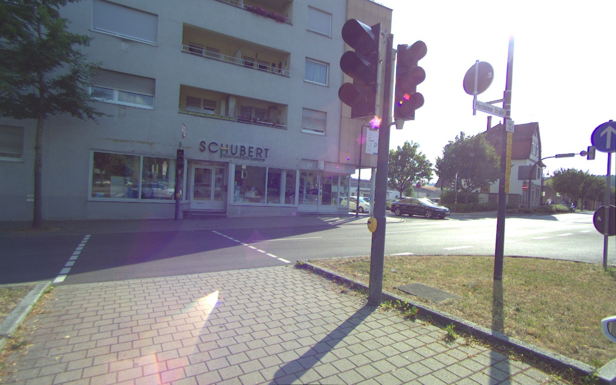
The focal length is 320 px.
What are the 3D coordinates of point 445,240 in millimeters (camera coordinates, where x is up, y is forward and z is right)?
(-1470, 10618, 4552)

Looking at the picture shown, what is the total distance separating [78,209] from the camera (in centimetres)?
1318

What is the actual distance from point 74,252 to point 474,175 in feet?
126

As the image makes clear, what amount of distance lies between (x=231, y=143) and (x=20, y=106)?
786 cm

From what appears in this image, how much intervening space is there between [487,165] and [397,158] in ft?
32.6

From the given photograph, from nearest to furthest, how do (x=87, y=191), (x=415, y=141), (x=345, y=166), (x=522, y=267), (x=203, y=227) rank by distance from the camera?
(x=522, y=267) < (x=203, y=227) < (x=87, y=191) < (x=345, y=166) < (x=415, y=141)

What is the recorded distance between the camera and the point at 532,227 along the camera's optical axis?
15748mm

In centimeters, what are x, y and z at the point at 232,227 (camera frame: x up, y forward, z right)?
(-130, 1307, -323)

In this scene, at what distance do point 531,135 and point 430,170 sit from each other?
19.0m

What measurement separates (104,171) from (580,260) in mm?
21322

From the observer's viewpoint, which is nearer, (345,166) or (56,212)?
(56,212)

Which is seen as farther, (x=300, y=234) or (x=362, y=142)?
(x=362, y=142)

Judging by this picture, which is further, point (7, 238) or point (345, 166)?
point (345, 166)

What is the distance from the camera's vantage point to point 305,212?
59.7 ft

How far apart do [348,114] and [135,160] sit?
13.9 metres

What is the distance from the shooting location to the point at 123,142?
45.3 feet

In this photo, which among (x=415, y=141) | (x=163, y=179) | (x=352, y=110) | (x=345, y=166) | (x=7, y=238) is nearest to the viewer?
(x=352, y=110)

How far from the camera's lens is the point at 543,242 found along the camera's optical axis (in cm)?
1060

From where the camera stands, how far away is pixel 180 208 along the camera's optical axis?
15.0 metres

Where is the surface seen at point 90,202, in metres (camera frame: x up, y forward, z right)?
(-0.32, 13.38, -9.31)

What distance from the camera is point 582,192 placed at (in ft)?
206

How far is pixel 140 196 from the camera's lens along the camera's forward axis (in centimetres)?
1419

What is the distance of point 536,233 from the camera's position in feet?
43.7
